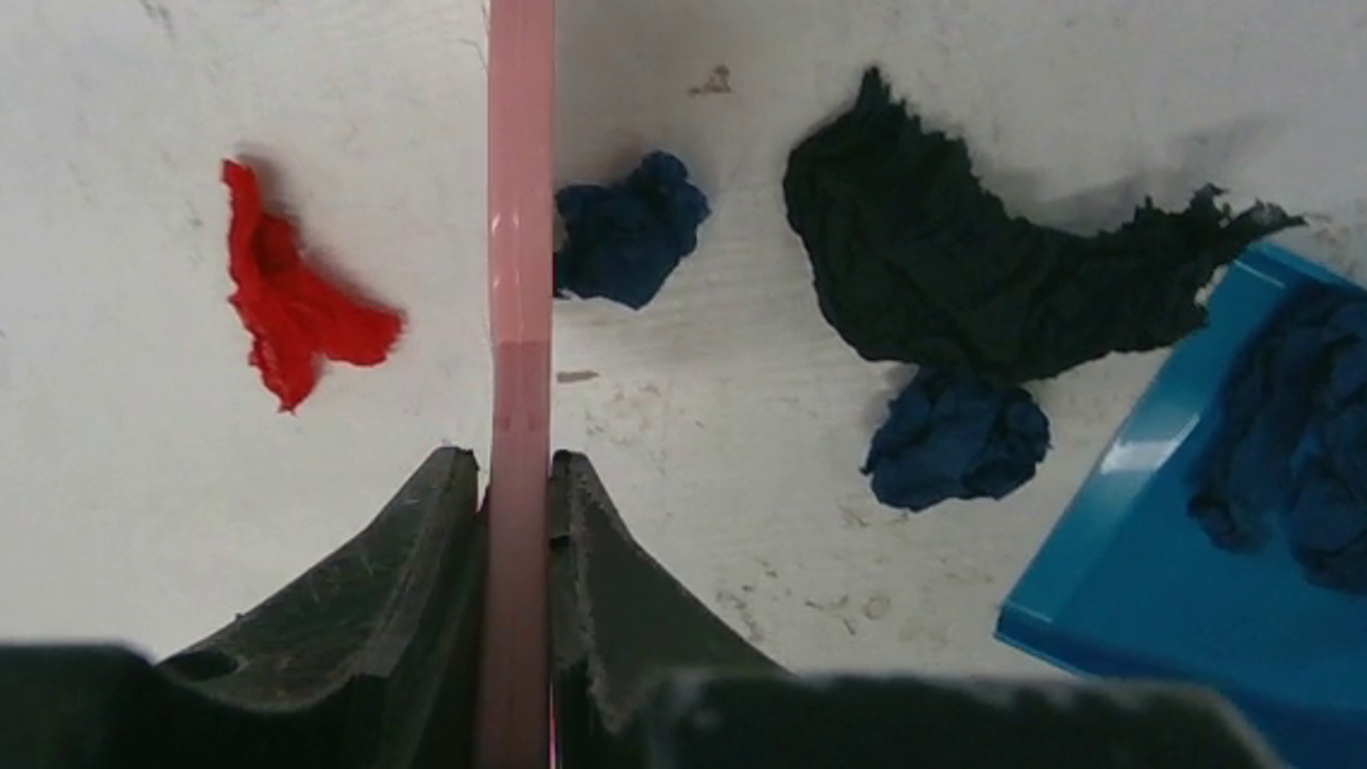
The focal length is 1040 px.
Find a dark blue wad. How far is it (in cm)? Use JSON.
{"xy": [623, 231], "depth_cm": 26.6}
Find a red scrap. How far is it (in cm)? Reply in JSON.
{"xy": [296, 303], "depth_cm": 30.6}
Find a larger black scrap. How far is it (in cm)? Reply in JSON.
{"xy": [959, 255], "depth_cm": 23.8}
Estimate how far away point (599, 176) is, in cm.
27.7
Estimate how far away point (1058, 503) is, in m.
0.280
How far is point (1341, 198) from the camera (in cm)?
23.2
